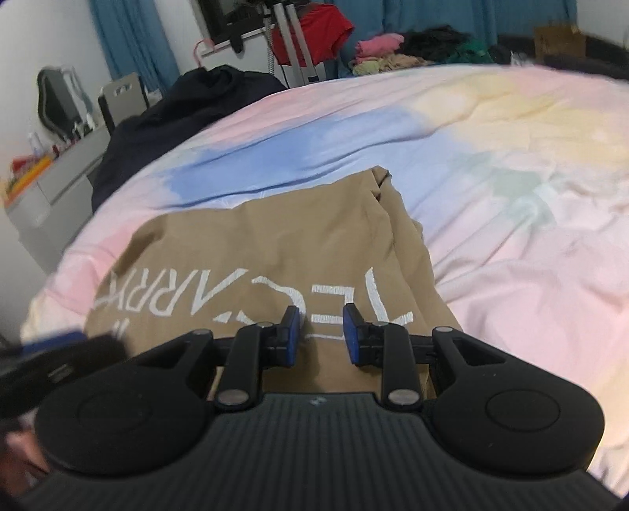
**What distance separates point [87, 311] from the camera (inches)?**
10.3 in

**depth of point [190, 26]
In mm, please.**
1325 mm

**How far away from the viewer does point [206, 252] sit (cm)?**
21.3 cm

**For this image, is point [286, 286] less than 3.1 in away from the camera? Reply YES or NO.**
NO

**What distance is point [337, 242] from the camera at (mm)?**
189 mm

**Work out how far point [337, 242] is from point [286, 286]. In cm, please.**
4.5 cm

